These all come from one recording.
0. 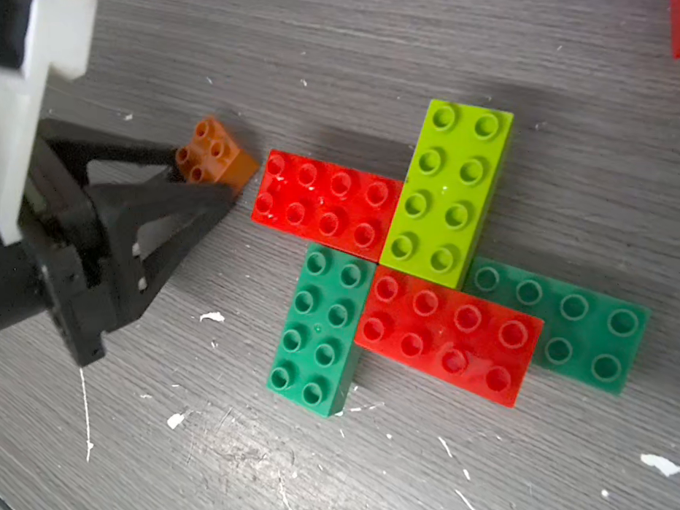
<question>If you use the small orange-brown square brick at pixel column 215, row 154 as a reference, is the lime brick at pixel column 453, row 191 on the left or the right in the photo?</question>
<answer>right</answer>
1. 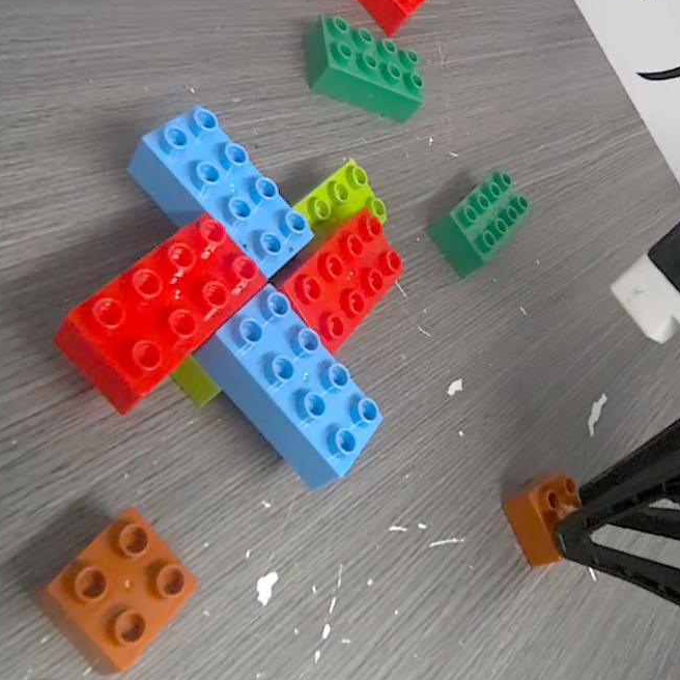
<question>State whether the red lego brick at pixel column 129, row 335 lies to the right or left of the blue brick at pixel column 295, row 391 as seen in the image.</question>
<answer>left</answer>
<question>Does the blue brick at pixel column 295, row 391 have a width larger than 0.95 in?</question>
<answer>yes</answer>
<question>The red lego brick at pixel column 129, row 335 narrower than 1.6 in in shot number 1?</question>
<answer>yes</answer>
